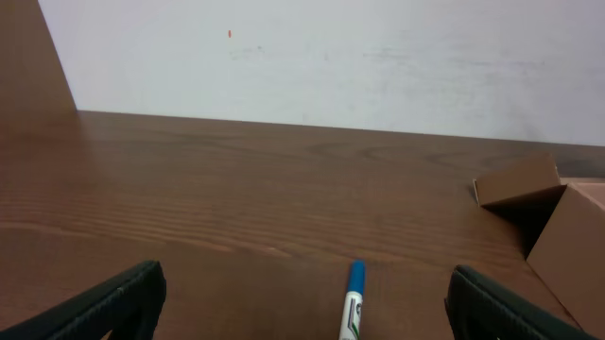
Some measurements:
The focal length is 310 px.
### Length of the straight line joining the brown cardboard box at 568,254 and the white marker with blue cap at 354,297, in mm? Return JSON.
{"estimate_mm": 201}

